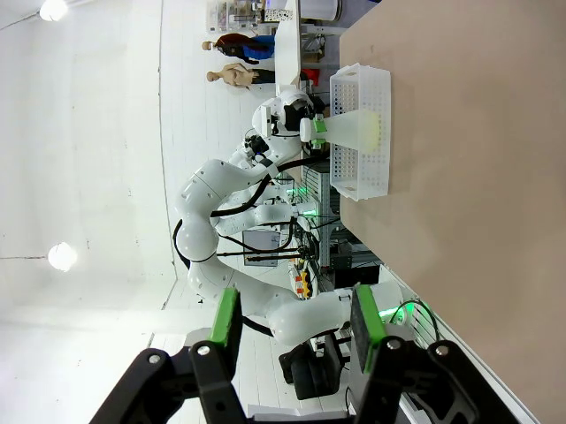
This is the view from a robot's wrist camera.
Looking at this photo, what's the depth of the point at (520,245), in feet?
1.0 ft.

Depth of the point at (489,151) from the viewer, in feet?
1.1 ft.

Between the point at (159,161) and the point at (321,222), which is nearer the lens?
The point at (321,222).

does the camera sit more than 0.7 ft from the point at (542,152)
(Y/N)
Y.

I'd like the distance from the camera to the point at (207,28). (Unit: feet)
12.6 ft.

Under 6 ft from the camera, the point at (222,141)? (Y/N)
N.

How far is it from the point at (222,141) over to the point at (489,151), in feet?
14.0 ft.

